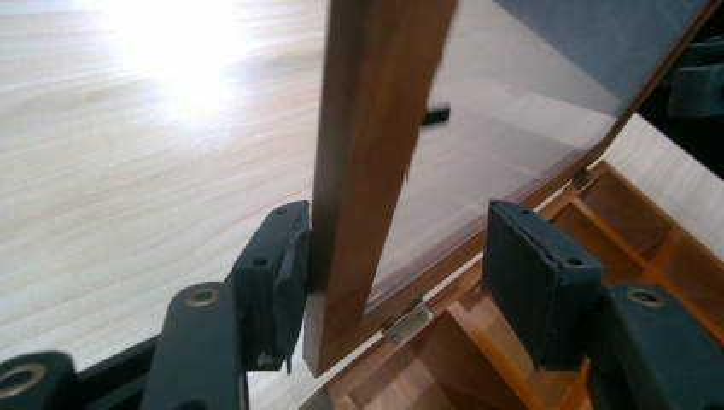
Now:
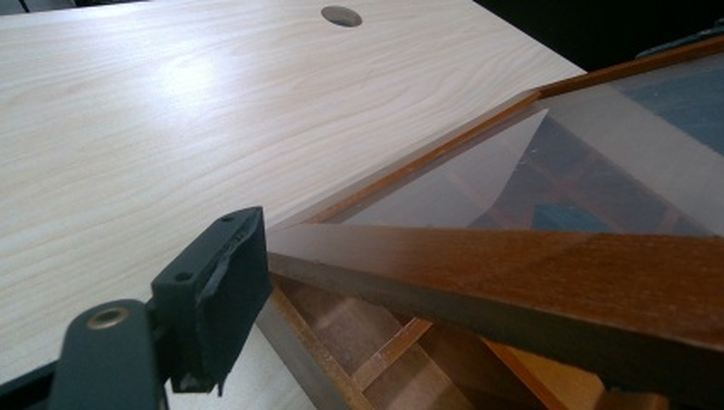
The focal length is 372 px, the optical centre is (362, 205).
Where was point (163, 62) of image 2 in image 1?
[196, 70]
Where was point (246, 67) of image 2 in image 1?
[288, 83]
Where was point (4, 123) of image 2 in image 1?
[10, 138]
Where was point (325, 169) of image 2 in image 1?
hidden
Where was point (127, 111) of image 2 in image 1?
[155, 130]
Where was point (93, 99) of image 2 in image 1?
[115, 112]
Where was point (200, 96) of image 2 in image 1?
[238, 116]
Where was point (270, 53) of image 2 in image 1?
[313, 68]
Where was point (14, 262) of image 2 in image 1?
[16, 330]
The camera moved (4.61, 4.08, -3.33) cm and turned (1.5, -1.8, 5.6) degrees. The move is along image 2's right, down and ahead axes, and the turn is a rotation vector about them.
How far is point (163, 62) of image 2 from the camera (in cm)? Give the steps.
In image 1: (196, 70)
Lens distortion: small
With the camera's turn undone = (196, 70) rotated by (-1.5, 1.8, -5.6) degrees = (200, 99)
Disparity in x = 200 − 163 = 37 px
Pixels from centre = 200 − 362 = -162 px
Depth = (focal length × move right − pixels from centre × move ahead) ÷ disparity = (372 × 4.61 − (-162) × (-3.33)) ÷ 37 = (1714.92 − 539.46) ÷ 37 = 1175.46 ÷ 37 = 31.8 cm
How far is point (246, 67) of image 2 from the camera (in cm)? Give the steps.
In image 1: (288, 83)
Lens distortion: small
With the camera's turn undone = (288, 83) rotated by (-1.5, 1.8, -5.6) degrees = (290, 101)
Disparity in x = 290 − 246 = 44 px
Pixels from centre = 290 − 362 = -72 px
Depth = (focal length × move right − pixels from centre × move ahead) ÷ disparity = (372 × 4.61 − (-72) × (-3.33)) ÷ 44 = (1714.92 − 239.76) ÷ 44 = 1475.16 ÷ 44 = 33.5 cm
